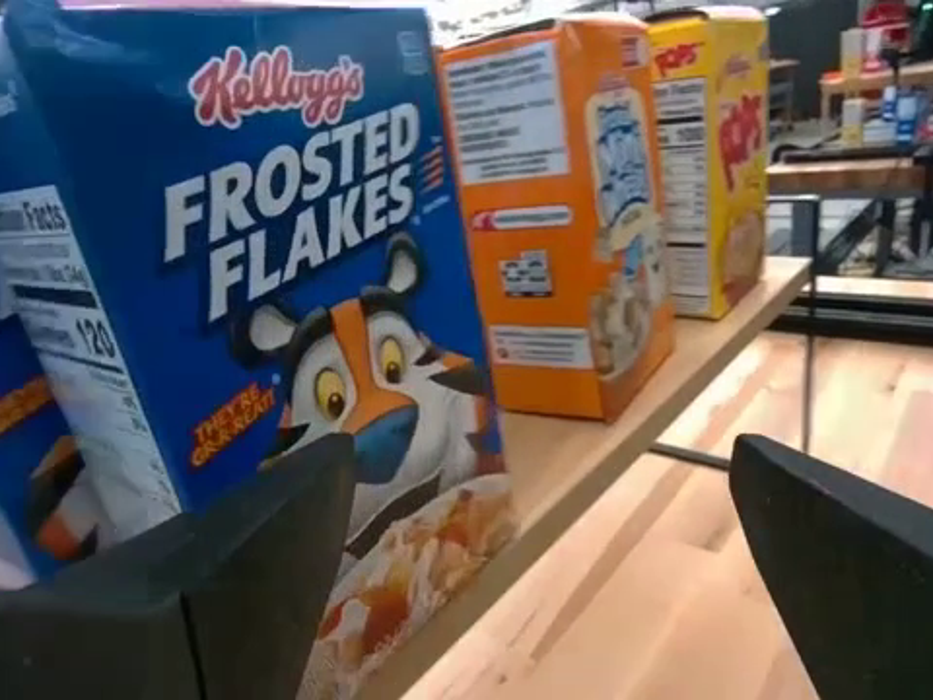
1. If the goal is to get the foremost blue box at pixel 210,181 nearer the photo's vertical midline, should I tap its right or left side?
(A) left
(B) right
A
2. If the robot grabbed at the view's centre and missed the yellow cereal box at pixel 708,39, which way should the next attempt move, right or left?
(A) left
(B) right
B
